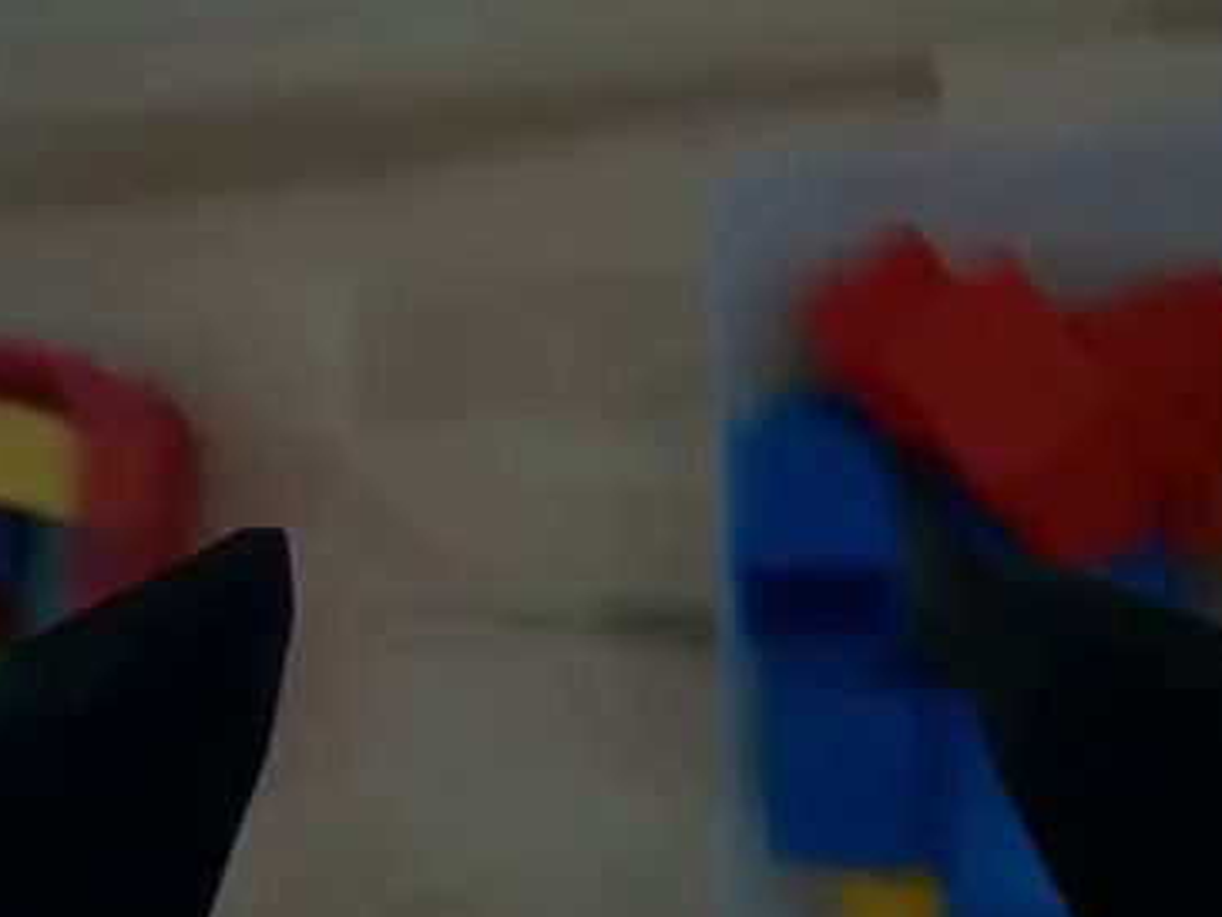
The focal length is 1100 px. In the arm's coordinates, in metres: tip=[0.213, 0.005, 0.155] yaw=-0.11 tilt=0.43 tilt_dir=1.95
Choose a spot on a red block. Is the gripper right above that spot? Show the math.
Red block: at (861, 307)
Where the gripper would land: (718, 473)
Gap right in the picture ≈ 0.033 m
Gap up in the picture ≈ 0.039 m
Picture right, in the arm's axes = (cos(yaw), sin(yaw)) = (cos(-0.11), sin(-0.11)) = (0.994, -0.110)
Picture up, in the arm's axes = (-sin(yaw), cos(yaw)) = (0.110, 0.994)
Move = gap right * picture right + gap up * picture up = 0.033 * (0.994, -0.110) + 0.039 * (0.110, 0.994) = (0.037, 0.035) m
New position = tip + move = (0.213, 0.005) + (0.037, 0.035) = (0.250, 0.040) m
Length of the move = sqrt(0.037^2 + 0.035^2) = 0.051 m
Lined up (within 0.02 m)? 0.051 >= 0.02, so no
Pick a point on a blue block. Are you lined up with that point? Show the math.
Blue block: at (844, 777)
Where the gripper would land: (718, 473)
Gap right in the picture ≈ 0.028 m
Gap up in the picture ≈ -0.062 m
Picture right, in the arm's axes = (cos(yaw), sin(yaw)) = (cos(-0.11), sin(-0.11)) = (0.994, -0.110)
Picture up, in the arm's axes = (-sin(yaw), cos(yaw)) = (0.110, 0.994)
Move = gap right * picture right + gap up * picture up = 0.028 * (0.994, -0.110) + (-0.062) * (0.110, 0.994) = (0.021, -0.065) m
New position = tip + move = (0.213, 0.005) + (0.021, -0.065) = (0.234, -0.060) m
Length of the move = sqrt(0.021^2 + (-0.065)^2) = 0.068 m
Lined up (within 0.02 m)? 0.068 >= 0.02, so no
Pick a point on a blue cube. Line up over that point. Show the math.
Blue cube: at (814, 535)
Where the gripper would land: (718, 473)
Gap right in the picture ≈ 0.021 m
Gap up in the picture ≈ -0.009 m
Picture right, in the arm's axes = (cos(yaw), sin(yaw)) = (cos(-0.11), sin(-0.11)) = (0.994, -0.110)
Picture up, in the arm's axes = (-sin(yaw), cos(yaw)) = (0.110, 0.994)
Move = gap right * picture right + gap up * picture up = 0.021 * (0.994, -0.110) + (-0.009) * (0.110, 0.994) = (0.020, -0.011) m
New position = tip + move = (0.213, 0.005) + (0.020, -0.011) = (0.233, -0.006) m
Length of the move = sqrt(0.020^2 + (-0.011)^2) = 0.023 m
Already lined up (within 0.02 m)? 0.023 >= 0.02, so no
